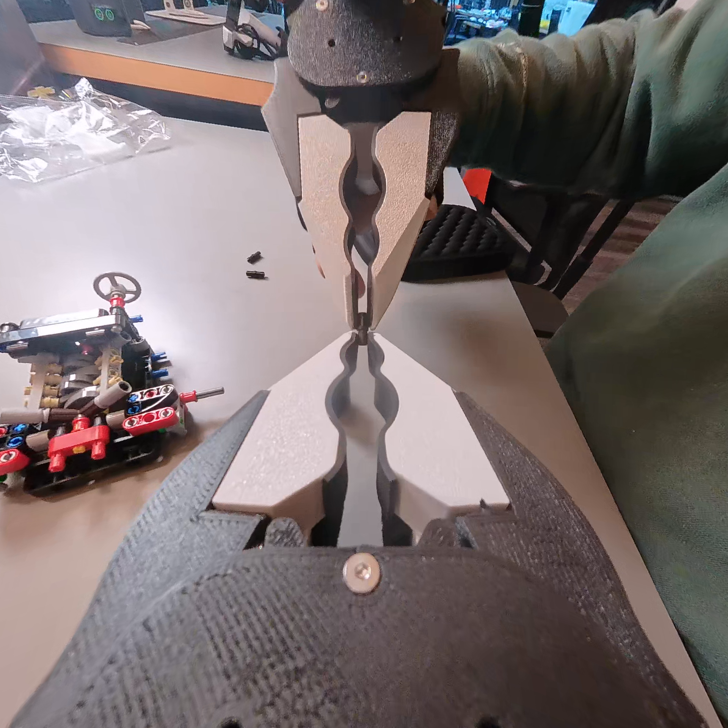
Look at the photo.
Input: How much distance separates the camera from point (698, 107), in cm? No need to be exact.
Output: Point (698, 107) sits about 22 cm away.
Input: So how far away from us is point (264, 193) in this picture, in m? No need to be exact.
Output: Depth: 0.39 m.
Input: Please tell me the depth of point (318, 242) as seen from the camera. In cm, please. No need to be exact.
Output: That's 15 cm.
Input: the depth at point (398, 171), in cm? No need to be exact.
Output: Looks like 14 cm.
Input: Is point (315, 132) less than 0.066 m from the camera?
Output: No
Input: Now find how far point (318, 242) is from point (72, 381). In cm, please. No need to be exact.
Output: They're about 15 cm apart.
